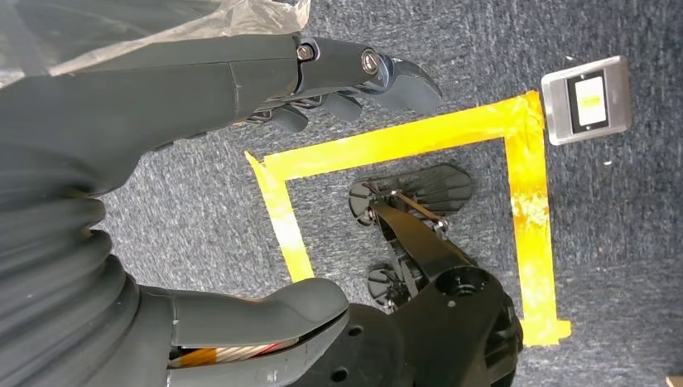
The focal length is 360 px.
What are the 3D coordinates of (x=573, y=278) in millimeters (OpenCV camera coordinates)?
(455, 166, 692)

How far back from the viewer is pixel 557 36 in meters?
0.565

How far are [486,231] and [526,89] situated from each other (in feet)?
0.893

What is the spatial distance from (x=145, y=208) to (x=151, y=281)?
0.228 meters

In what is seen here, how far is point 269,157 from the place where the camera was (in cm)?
78.4

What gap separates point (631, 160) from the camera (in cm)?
59.7

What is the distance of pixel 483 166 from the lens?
66.4 centimetres

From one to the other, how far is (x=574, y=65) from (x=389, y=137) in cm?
32.6

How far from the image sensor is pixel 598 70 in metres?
0.566

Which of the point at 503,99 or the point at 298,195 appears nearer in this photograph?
the point at 503,99

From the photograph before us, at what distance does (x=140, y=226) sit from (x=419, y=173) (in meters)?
0.735

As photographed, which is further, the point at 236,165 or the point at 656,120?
the point at 236,165

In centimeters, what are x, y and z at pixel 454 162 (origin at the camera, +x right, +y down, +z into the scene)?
(21.4, -5.8, 67.5)

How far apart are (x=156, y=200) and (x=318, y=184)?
434 mm

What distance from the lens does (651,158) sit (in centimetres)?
58.9

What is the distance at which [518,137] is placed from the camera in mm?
630

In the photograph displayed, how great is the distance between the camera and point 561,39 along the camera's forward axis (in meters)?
0.565

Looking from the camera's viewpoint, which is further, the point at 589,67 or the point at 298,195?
the point at 298,195

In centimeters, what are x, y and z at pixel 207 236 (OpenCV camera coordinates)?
(-33.8, 10.8, 90.4)

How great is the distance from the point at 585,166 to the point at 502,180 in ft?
0.451

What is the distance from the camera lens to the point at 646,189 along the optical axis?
0.606 meters
